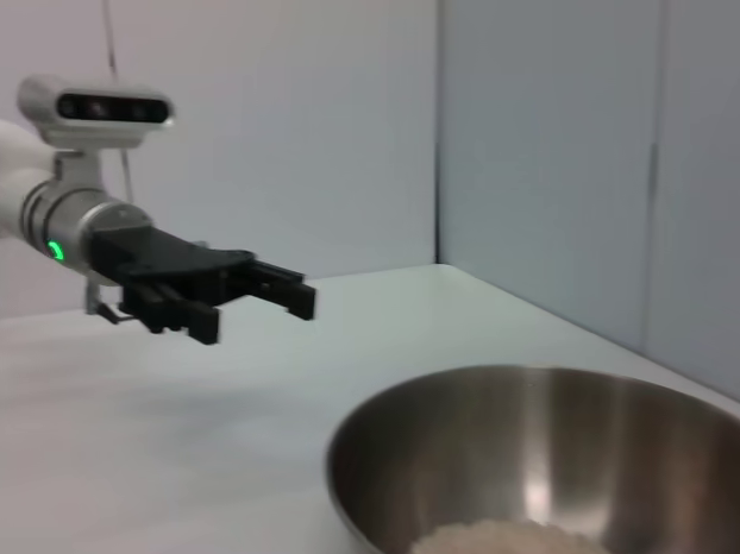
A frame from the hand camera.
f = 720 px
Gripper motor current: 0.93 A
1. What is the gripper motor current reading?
The gripper motor current is 0.93 A.
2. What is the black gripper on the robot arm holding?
Nothing, its jaws are empty.
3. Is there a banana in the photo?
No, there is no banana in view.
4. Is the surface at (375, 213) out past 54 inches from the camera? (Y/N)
N
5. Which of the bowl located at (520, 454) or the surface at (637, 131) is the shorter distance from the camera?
The bowl located at (520, 454) is nearer the lens.
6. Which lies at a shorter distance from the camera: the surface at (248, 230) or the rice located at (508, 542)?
The rice located at (508, 542) is closer.
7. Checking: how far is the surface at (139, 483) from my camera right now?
Approximately 19.4 inches.
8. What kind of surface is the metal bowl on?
It is on a smooth white tabletop.
